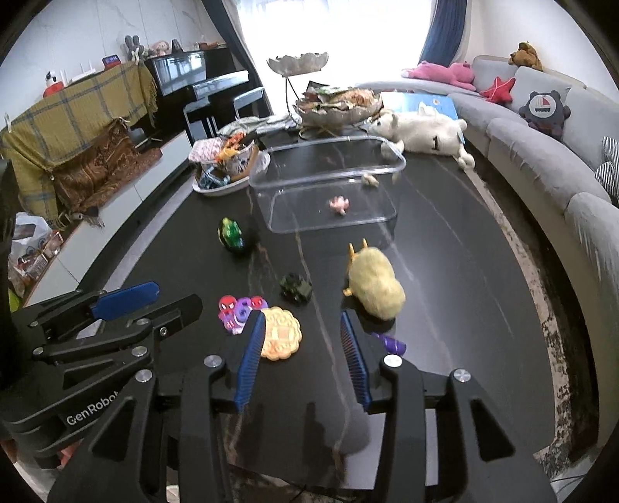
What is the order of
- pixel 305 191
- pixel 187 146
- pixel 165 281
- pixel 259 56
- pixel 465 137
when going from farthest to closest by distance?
1. pixel 259 56
2. pixel 187 146
3. pixel 465 137
4. pixel 165 281
5. pixel 305 191

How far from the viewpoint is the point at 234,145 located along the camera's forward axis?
527 mm

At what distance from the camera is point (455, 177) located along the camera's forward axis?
434mm

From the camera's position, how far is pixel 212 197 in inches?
20.66

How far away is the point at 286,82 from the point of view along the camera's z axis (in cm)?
63.1

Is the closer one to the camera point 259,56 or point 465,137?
point 465,137

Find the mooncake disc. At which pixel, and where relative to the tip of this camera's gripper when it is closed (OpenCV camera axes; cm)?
[281,332], offset (-2.4, 4.8, 11.2)

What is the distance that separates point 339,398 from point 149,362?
0.616 ft

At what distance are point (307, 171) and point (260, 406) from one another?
40.5 cm

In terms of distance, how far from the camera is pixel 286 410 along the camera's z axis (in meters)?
0.196

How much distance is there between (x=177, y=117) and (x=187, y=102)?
0.157 m

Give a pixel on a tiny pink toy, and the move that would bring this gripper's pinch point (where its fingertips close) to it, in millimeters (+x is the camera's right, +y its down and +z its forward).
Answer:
(339, 203), offset (52, -108, 213)

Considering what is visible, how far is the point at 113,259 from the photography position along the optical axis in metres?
1.054

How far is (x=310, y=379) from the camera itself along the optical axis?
217 mm

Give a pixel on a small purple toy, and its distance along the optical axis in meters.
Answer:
(392, 343), 0.196 meters

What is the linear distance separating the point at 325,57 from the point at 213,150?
0.428 meters

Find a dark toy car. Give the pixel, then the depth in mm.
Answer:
(295, 288), 274 mm

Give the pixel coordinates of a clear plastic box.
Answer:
(328, 170)

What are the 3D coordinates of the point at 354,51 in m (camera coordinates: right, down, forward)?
(0.559, -2.191, 1.864)

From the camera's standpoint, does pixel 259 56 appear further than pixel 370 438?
Yes

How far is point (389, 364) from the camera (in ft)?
0.237

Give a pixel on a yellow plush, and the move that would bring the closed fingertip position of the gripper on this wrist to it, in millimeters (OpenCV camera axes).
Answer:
(375, 288), offset (70, 0, 97)

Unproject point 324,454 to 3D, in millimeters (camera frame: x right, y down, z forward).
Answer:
(20, 185, 159)
